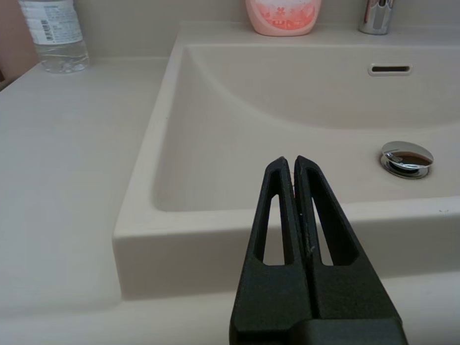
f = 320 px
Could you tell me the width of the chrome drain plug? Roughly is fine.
I'd estimate 6 centimetres.
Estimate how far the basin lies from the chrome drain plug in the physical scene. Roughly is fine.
Straight line: 16 centimetres.
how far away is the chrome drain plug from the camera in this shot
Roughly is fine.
Somewhere near 42 centimetres.
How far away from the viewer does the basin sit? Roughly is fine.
The basin sits about 47 centimetres away.
